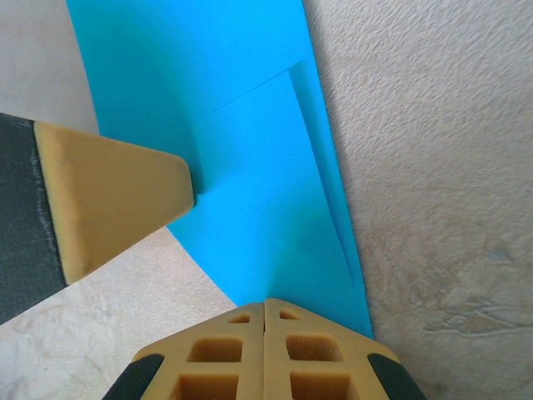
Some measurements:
Which way and how far, horizontally and vertically, to line the fingers up with the layered blue paper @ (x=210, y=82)?
0.016 metres to the left, then 0.060 metres up
Forward distance along the gripper's axis, fingertips to the layered blue paper?
0.028 metres
